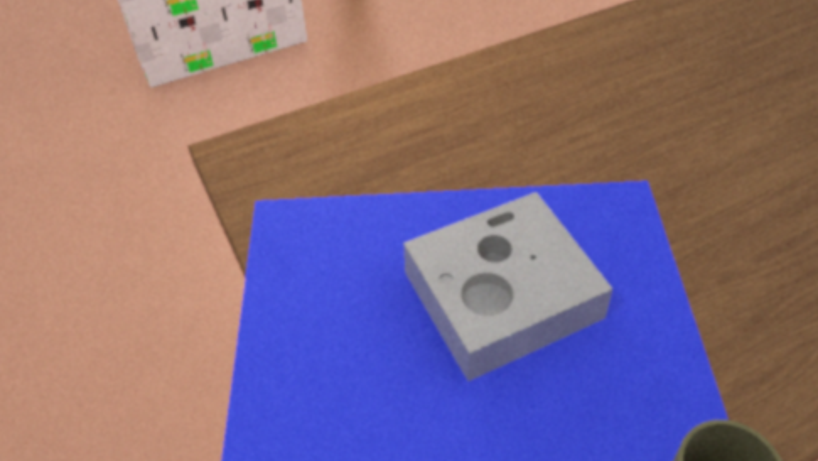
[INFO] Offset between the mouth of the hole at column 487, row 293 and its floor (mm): 16 mm
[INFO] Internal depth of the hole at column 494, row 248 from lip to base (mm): 27 mm
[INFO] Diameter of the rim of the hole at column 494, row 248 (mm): 32 mm
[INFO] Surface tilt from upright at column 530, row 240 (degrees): 90 degrees
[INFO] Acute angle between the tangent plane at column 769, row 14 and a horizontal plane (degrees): 0 degrees
